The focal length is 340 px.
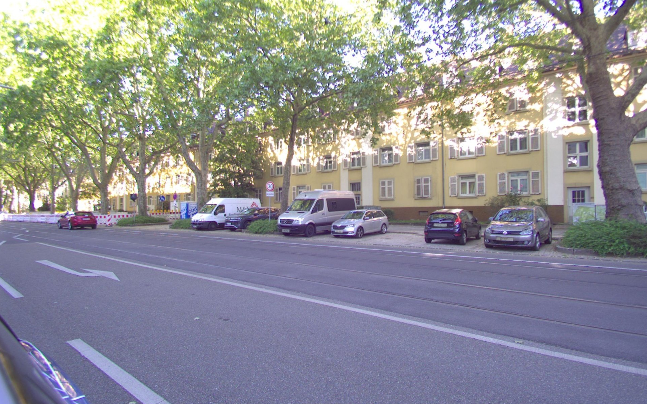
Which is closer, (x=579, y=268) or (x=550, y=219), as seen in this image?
(x=579, y=268)

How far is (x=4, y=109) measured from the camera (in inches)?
1060

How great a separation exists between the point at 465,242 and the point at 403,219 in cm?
1518

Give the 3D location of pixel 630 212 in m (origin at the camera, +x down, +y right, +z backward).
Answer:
(0.34, 10.34, -11.52)

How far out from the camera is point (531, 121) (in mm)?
23616

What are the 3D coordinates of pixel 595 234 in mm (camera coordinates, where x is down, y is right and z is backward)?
(1049, 8908, -11192)

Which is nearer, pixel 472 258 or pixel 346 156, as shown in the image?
pixel 472 258

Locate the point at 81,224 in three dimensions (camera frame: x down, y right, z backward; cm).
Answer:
(165, -1837, -2528)

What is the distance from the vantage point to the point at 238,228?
22.5 metres

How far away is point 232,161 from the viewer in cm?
3701

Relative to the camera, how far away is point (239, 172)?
38014 mm

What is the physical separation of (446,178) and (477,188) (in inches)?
98.4

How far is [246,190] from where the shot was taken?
39.0 meters

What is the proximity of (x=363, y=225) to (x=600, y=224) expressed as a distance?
967 cm

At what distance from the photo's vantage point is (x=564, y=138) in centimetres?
2231

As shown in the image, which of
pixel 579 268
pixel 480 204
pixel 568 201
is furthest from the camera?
pixel 480 204

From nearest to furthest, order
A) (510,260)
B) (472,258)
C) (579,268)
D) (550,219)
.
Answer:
(579,268) < (510,260) < (472,258) < (550,219)

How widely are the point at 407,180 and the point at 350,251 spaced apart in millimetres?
18958

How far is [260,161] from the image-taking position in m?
38.4

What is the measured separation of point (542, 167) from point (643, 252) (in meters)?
14.5

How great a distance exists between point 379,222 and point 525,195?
38.9 ft

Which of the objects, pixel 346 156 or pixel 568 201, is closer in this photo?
pixel 568 201

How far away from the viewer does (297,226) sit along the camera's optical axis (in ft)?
58.8
